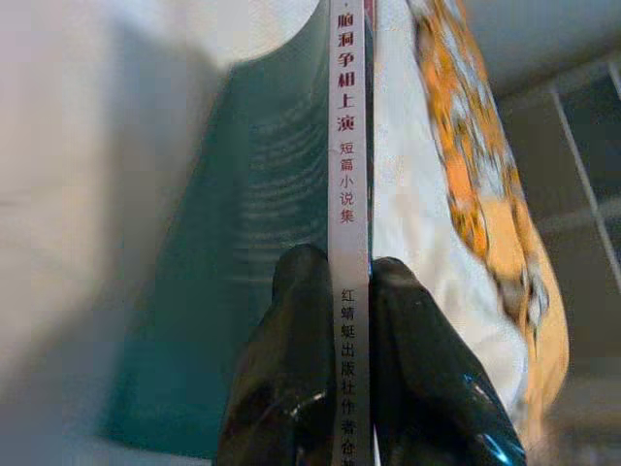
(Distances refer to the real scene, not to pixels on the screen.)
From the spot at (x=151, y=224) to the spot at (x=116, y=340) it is 47 millimeters.
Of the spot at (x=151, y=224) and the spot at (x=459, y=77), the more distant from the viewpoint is the spot at (x=459, y=77).
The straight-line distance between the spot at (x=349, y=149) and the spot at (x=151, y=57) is 144 millimeters.
